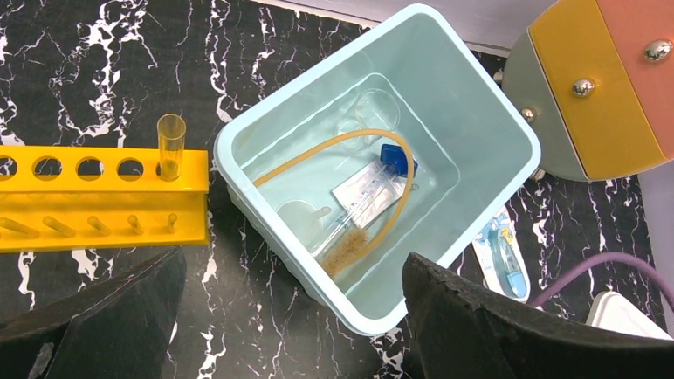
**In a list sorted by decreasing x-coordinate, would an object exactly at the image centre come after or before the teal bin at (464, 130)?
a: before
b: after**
b

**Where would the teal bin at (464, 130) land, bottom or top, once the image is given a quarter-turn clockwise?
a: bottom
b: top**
a

